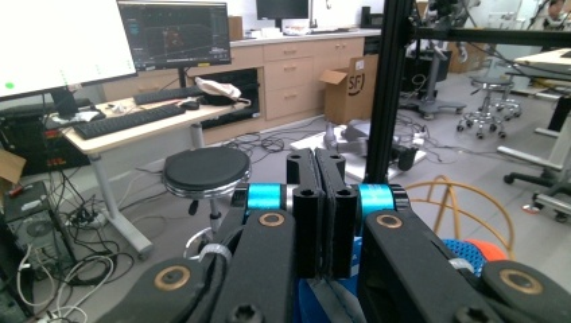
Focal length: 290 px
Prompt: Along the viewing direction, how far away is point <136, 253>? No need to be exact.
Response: around 5 ft

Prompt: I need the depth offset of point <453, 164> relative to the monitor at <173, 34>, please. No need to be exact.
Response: around 2 ft

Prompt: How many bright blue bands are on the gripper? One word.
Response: Two

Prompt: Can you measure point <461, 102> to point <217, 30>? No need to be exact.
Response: around 10 ft

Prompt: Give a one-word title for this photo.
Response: Workshop

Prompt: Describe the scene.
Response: A black robot gripper with bright blue bands is in the foreground of a cluttered lab or workshop. Behind it are a desk with screens and a keyboard, a round black stool, and many cables on the grey floor. Wooden cabinets, a cardboard box and more stools are further back.

